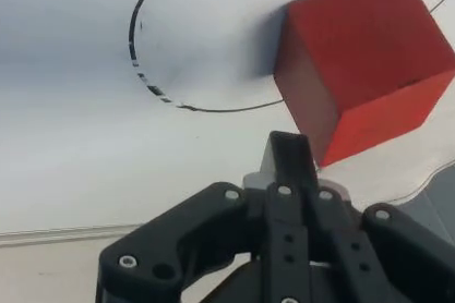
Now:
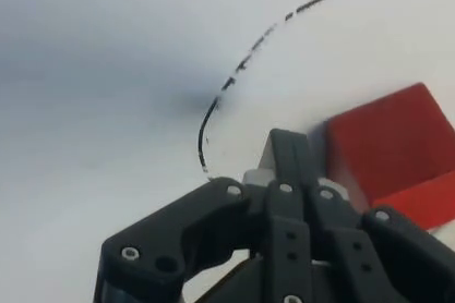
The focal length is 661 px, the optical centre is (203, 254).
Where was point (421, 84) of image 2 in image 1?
out of view
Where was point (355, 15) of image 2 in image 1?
out of view
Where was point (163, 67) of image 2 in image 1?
out of view
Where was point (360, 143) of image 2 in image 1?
[327, 37]
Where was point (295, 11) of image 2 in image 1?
out of view
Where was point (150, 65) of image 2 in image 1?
out of view
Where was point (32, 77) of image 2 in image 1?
out of view
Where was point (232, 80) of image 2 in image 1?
out of view
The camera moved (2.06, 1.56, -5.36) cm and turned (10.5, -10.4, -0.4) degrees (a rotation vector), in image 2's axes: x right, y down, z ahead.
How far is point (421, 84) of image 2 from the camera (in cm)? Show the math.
In image 1: out of view, so can't triangulate
Depth by eye ≈ 30.6 cm
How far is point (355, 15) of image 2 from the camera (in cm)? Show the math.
In image 1: out of view, so can't triangulate
Depth by eye ≈ 26.0 cm
